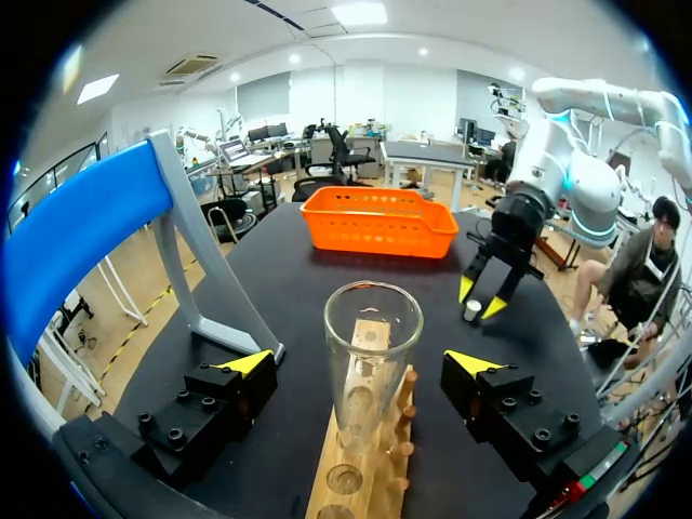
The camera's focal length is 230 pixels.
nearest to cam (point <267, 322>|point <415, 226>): point <267, 322>
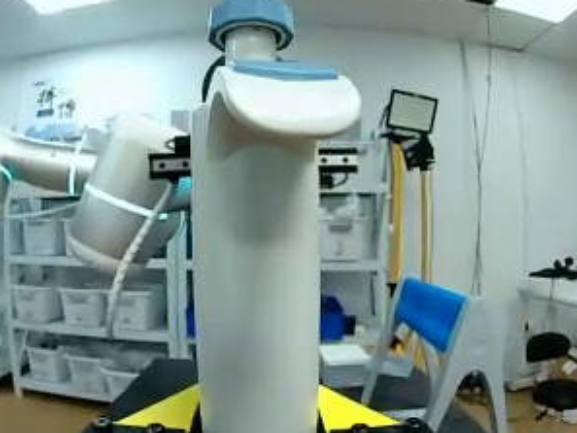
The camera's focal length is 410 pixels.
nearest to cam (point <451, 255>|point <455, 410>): point <455, 410>
